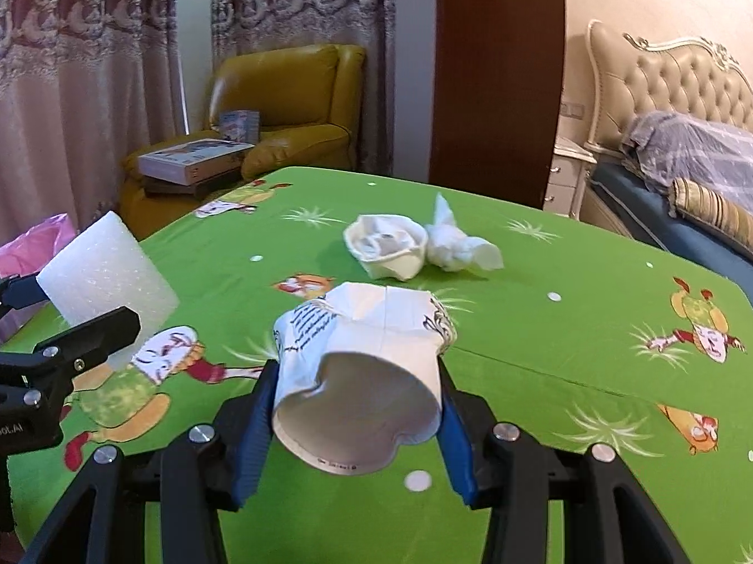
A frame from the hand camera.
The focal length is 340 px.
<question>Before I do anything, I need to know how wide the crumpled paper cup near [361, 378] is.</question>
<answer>I'd say 4.7 centimetres.</answer>
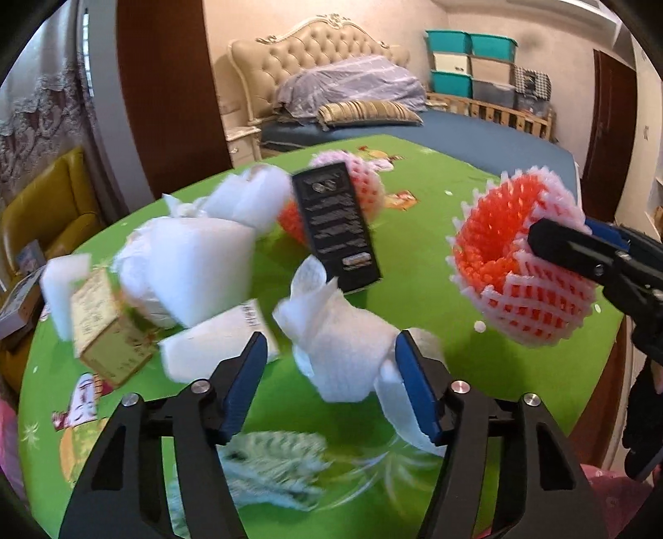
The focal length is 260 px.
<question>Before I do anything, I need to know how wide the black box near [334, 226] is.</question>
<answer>I'd say 3.7 centimetres.</answer>
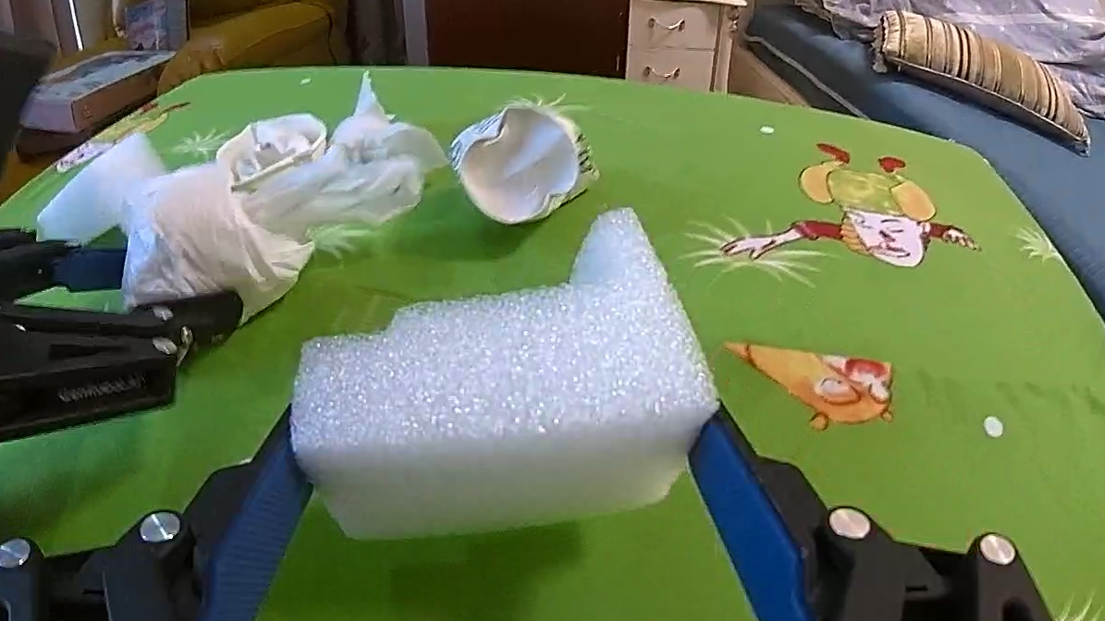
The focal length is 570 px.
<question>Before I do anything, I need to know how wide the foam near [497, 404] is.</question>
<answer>I'd say 5.3 centimetres.</answer>
